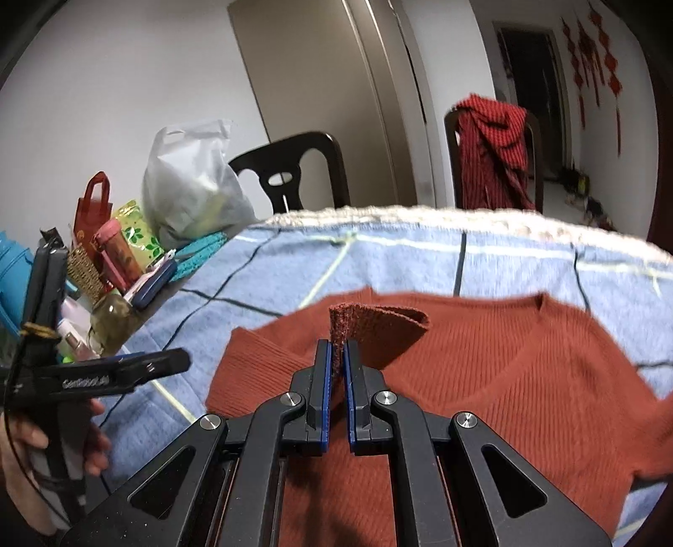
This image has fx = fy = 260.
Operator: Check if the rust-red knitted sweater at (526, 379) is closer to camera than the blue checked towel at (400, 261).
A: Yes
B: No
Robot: A
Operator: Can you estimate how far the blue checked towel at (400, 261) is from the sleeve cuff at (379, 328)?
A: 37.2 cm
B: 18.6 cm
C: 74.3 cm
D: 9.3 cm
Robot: B
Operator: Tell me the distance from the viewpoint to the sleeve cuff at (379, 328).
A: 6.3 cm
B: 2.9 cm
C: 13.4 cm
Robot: C
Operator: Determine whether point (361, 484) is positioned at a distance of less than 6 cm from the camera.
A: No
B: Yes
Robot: A
